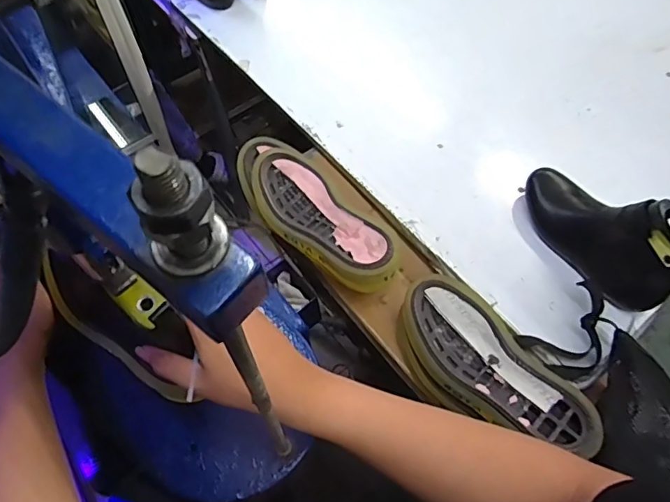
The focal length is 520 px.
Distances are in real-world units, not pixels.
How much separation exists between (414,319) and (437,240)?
136 mm

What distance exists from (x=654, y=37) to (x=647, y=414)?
68.7 cm

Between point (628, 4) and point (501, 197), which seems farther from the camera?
point (628, 4)

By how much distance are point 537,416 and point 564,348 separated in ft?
0.380

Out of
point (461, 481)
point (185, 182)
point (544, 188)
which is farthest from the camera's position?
point (544, 188)

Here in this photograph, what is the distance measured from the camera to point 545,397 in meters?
0.596

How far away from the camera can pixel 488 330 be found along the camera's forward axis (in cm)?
64.6

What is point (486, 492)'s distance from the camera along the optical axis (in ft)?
1.344

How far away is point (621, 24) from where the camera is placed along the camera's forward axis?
3.149 feet

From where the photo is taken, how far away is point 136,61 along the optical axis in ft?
3.064

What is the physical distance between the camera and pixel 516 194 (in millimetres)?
773

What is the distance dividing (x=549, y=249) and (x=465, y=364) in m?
0.218

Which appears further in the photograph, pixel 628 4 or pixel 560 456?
pixel 628 4

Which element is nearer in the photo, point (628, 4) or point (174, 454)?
point (174, 454)

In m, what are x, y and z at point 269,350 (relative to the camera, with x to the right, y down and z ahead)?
(-0.056, 0.083, 0.435)

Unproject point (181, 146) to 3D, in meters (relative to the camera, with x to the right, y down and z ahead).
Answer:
(-0.382, -0.261, 1.278)

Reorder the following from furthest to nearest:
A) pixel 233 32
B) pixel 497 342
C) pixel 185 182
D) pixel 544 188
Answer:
1. pixel 233 32
2. pixel 544 188
3. pixel 497 342
4. pixel 185 182

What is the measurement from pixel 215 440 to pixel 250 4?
32.07 inches

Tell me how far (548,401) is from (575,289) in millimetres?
174

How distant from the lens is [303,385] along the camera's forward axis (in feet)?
1.405

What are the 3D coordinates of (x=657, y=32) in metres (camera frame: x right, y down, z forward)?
(0.581, -0.394, 0.921)

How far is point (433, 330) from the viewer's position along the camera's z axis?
658mm

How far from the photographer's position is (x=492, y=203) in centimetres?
76.9
